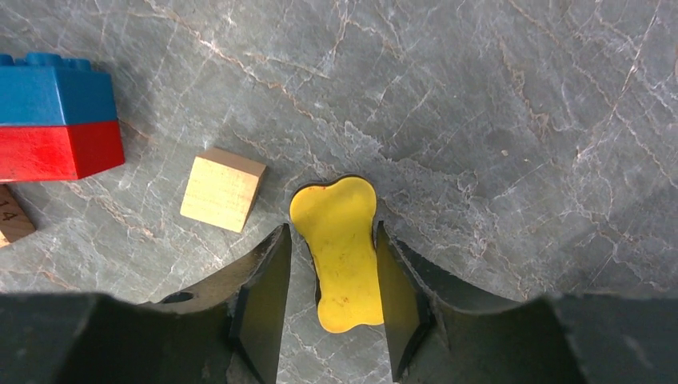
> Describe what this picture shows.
Two black gripper fingers are around a yellow bone-shaped object on a gray, veined stone-look surface, with a light wooden block, blue and red toy bricks, and part of a brown wooden block to the left.
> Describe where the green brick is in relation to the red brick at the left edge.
There is no green brick; the brick next to the red one is blue.
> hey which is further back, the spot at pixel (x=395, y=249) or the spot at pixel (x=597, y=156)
The spot at pixel (x=597, y=156) is more distant.
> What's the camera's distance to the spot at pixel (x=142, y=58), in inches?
Looks like 6in.
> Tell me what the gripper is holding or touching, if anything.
The gripper's fingers are around a yellow bone-shaped object.
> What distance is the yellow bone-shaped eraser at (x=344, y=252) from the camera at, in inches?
6in.
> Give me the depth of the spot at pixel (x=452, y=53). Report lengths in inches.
Roughly 6in.
